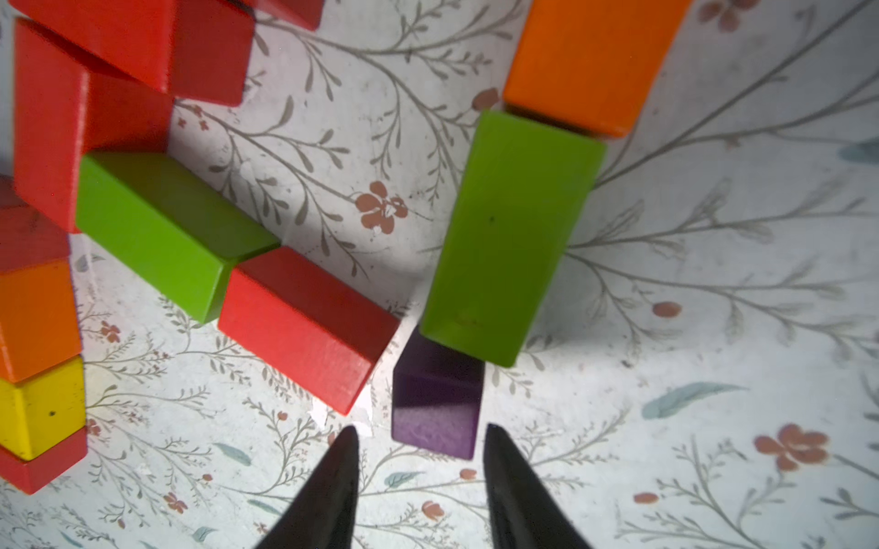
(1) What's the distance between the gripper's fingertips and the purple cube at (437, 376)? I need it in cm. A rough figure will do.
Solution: 2 centimetres
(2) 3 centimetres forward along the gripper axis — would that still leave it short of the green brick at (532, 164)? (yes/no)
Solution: no
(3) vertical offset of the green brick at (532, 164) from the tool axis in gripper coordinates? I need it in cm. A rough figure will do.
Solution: up 8 centimetres
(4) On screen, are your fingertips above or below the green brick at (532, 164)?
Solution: below
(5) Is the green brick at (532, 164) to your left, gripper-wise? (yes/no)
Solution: no
